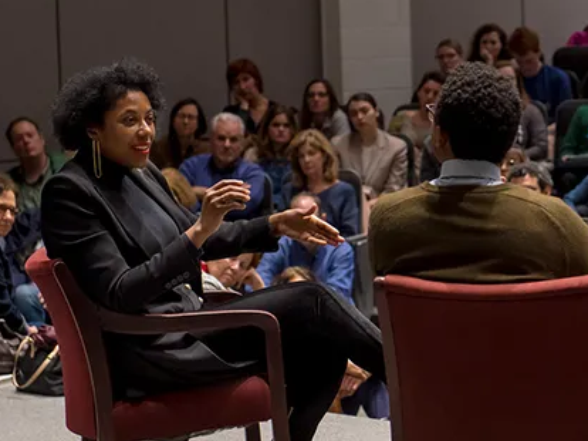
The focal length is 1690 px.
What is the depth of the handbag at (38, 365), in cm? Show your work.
Edge pixels: (39, 327), (39, 395)
Real span ≈ 26.1 cm
Span in pixels = 395 - 327 = 68 px
Distance = focal length * real span / span in pixels = 1690 * 26.1 / 68 = 648.7 cm
